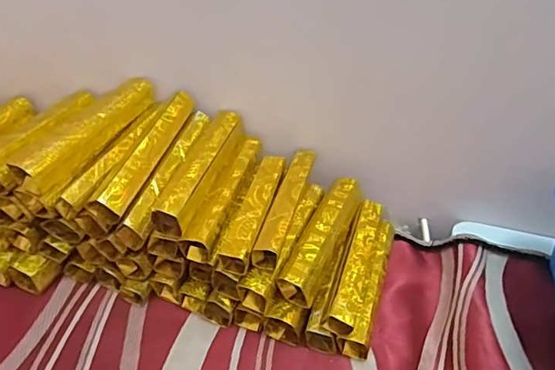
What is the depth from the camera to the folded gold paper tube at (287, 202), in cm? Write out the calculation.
Opposite edges: (307, 150), (260, 267)
Physical span across the line of sight ~ 9.9 cm
Span in the image = sqrt((307 - 260)**2 + (267 - 150)**2) = 126 px
Focal length ~ 490 px
Distance = focal length * physical span / span in the image = 490 * 9.9 / 126 = 38.5 cm
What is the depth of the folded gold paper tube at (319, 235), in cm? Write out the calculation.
Opposite edges: (348, 177), (289, 301)
Physical span across the line of sight ~ 10.8 cm
Span in the image = sqrt((348 - 289)**2 + (301 - 177)**2) = 137 px
Distance = focal length * physical span / span in the image = 490 * 10.8 / 137 = 38.6 cm
